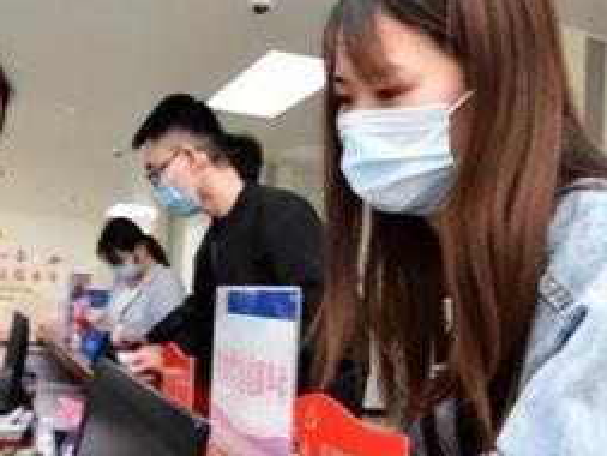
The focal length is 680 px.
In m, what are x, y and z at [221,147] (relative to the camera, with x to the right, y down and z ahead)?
(-0.28, -0.26, 2.21)

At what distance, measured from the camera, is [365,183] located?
2.71ft

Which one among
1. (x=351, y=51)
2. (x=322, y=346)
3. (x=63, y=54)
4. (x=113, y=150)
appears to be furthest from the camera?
(x=113, y=150)

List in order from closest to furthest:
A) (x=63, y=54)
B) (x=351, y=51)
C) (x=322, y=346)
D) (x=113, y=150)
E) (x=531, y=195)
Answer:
(x=531, y=195) → (x=351, y=51) → (x=322, y=346) → (x=63, y=54) → (x=113, y=150)

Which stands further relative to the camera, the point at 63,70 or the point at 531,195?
the point at 63,70

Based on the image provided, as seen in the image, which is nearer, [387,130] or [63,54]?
[387,130]

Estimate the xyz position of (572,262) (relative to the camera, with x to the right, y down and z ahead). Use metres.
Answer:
(0.22, 0.03, 0.62)

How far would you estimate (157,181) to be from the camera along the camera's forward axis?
7.35ft

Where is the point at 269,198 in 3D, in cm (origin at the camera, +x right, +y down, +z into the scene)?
(-12, -9, 212)

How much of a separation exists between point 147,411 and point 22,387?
225 cm

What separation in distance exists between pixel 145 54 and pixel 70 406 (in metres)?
2.96

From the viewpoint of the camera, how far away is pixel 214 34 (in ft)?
13.9

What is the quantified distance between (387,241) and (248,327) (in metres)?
0.25

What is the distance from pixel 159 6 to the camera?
3.80 metres

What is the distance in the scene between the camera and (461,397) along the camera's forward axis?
2.48ft

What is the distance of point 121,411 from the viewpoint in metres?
0.85

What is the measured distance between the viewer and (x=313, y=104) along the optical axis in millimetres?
5600

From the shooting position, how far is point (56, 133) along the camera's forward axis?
665 cm

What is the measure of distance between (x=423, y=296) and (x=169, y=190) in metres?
1.49

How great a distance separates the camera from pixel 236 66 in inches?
188

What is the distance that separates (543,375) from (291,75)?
465 centimetres

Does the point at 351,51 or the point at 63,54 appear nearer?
the point at 351,51

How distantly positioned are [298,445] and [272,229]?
4.03ft
